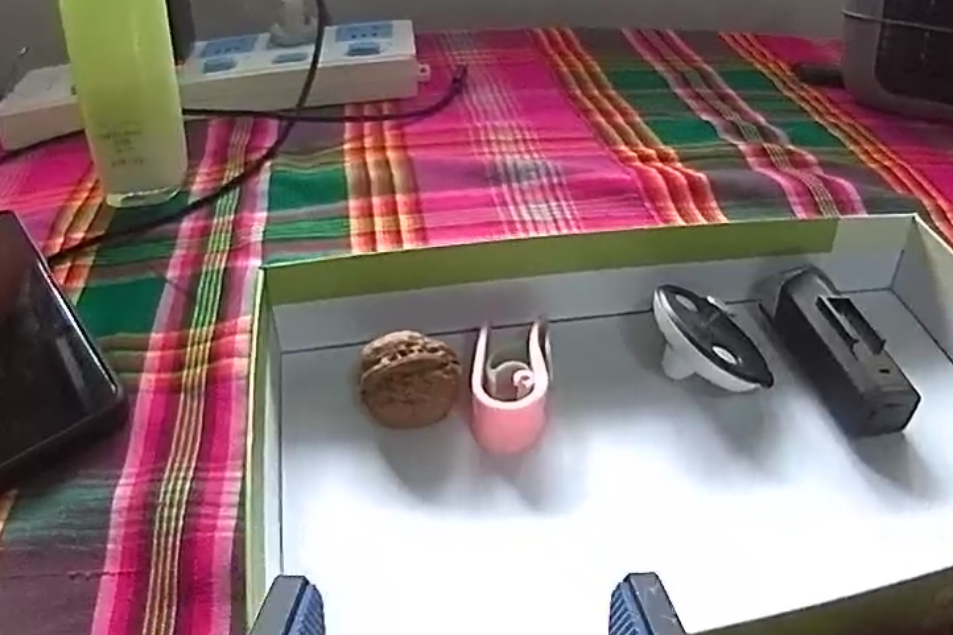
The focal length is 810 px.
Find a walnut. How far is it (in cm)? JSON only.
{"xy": [409, 378], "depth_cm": 22.8}
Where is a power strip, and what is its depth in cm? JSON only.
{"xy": [334, 73], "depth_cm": 41.9}
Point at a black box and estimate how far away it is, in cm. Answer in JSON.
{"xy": [842, 351], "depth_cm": 23.7}
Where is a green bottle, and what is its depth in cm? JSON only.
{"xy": [123, 74], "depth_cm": 31.4}
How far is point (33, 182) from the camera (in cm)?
38.5
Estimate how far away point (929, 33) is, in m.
0.40
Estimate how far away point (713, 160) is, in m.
0.38
